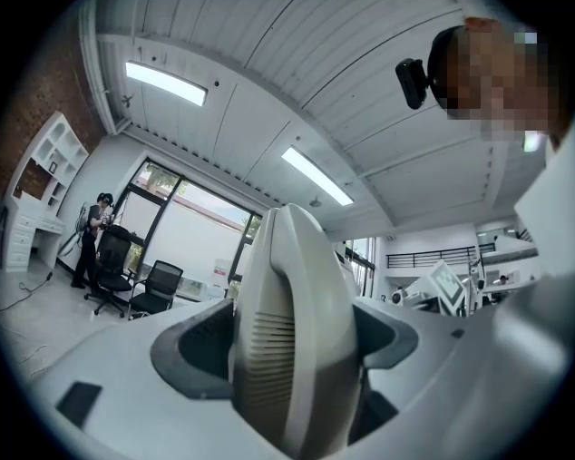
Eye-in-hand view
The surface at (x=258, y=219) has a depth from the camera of 3.247 meters.
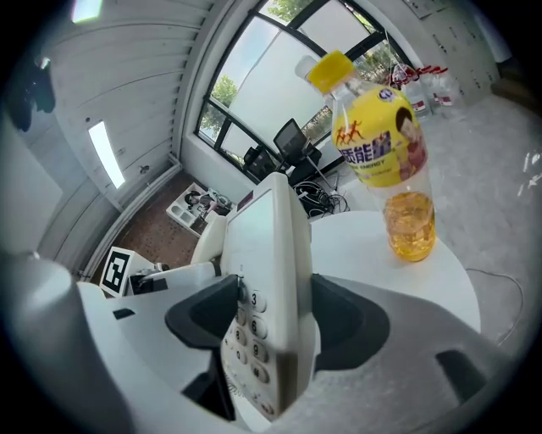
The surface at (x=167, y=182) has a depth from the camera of 2.768 meters.
